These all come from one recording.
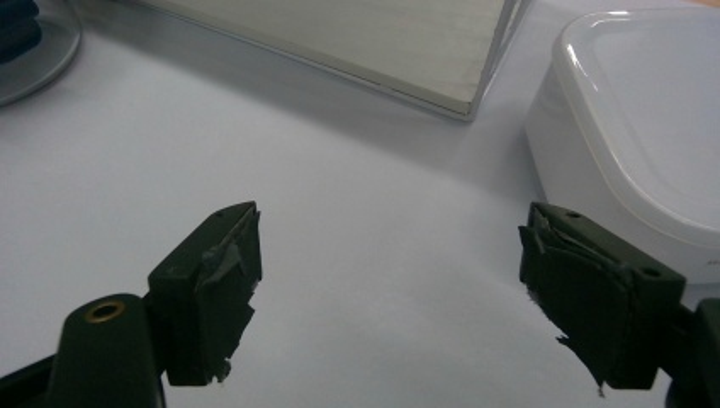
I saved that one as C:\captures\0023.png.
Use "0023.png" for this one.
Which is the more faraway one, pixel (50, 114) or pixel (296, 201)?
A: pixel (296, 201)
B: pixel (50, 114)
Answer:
B
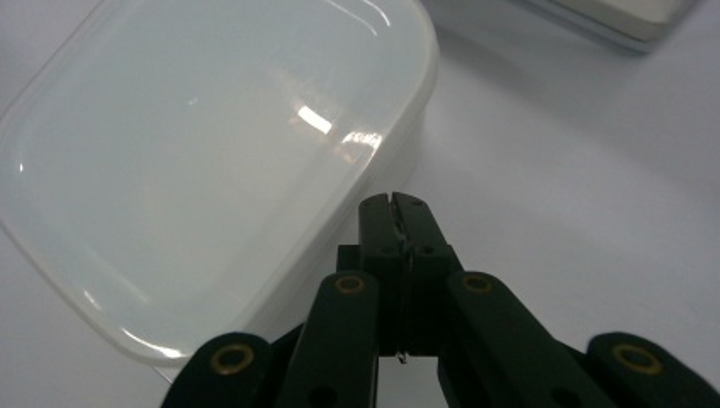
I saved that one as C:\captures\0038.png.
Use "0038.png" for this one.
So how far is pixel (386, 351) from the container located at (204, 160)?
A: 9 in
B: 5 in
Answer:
B
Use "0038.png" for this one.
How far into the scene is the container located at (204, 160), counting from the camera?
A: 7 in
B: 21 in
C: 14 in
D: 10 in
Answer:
A
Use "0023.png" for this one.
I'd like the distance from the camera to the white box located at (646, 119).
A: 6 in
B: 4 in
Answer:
A
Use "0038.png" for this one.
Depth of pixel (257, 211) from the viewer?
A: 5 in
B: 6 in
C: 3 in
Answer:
B
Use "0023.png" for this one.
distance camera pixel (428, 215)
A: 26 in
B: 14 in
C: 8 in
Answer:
C
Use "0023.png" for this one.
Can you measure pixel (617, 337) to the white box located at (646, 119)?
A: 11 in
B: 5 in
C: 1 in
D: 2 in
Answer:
B
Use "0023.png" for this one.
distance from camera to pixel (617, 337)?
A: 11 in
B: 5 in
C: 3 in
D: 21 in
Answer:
C
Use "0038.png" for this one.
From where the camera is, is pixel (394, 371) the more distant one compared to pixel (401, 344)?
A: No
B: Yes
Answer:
B
